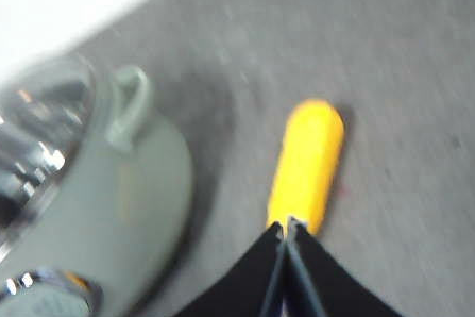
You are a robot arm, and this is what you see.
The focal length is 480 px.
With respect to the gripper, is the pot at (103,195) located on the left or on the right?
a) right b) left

b) left

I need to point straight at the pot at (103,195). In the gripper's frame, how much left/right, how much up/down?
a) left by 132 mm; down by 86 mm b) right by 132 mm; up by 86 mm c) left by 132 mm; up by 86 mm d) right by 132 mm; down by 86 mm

a) left by 132 mm; down by 86 mm

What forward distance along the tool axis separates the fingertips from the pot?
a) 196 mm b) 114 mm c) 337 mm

a) 196 mm

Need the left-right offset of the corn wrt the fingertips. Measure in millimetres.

right by 11 mm

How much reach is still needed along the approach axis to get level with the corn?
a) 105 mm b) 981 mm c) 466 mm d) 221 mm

d) 221 mm

